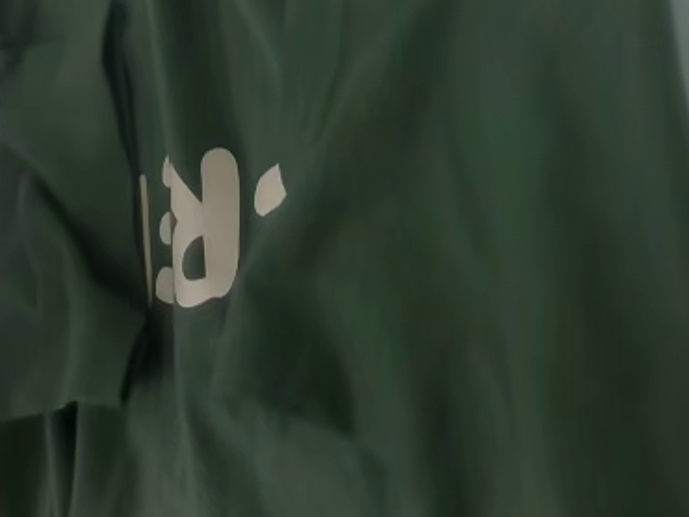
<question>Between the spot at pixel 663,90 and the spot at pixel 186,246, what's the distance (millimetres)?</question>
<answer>roughly 193 mm</answer>
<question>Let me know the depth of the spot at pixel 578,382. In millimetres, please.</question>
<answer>roughly 230 mm</answer>
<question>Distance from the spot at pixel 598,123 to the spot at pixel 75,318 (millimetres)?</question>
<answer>roughly 246 mm</answer>
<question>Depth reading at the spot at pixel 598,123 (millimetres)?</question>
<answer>roughly 234 mm</answer>
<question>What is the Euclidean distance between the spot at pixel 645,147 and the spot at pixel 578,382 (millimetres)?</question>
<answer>roughly 50 mm</answer>
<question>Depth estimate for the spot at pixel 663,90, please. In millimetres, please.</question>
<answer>roughly 223 mm</answer>
